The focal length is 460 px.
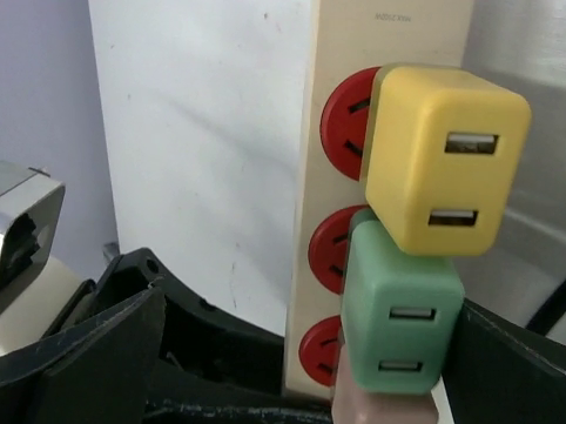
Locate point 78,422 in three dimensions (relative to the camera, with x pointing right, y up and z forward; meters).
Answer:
(-0.041, -0.042, 0.091)

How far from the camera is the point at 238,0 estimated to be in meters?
0.26

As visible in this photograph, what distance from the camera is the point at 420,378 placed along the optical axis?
124 millimetres

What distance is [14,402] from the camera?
72mm

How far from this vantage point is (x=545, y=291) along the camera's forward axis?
0.16 m

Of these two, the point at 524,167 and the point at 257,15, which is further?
the point at 257,15

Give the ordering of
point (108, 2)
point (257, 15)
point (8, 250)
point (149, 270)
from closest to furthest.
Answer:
point (8, 250) → point (149, 270) → point (257, 15) → point (108, 2)

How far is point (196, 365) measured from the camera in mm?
219

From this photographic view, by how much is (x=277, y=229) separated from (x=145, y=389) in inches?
6.51

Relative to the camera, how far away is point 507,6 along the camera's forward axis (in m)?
0.15

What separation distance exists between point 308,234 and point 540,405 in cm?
9.1

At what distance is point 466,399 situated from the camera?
0.371ft

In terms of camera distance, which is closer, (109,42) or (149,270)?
(149,270)

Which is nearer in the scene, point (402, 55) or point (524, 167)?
point (402, 55)

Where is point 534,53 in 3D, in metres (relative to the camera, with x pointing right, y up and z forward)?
(0.080, 0.050, 0.145)

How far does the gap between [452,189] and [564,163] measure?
64mm

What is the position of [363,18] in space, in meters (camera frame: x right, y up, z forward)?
(0.022, 0.052, 0.128)

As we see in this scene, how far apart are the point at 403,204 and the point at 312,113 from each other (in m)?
0.04

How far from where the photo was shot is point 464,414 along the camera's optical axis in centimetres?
11.4

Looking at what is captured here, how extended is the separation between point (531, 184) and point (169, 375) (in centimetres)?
14.8

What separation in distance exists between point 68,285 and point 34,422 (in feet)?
0.41

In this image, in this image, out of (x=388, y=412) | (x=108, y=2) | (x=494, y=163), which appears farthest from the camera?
(x=108, y=2)

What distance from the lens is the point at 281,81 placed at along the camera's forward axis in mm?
250
